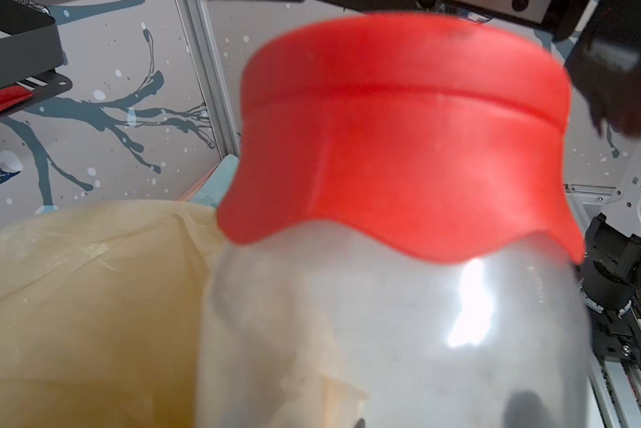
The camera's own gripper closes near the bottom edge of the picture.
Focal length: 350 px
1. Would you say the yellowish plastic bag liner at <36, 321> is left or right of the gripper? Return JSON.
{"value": "left"}
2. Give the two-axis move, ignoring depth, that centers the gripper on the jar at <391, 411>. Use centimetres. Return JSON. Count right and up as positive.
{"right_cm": 0.3, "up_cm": 3.7}
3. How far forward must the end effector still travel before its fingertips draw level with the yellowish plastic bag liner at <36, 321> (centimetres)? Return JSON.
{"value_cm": 11.9}
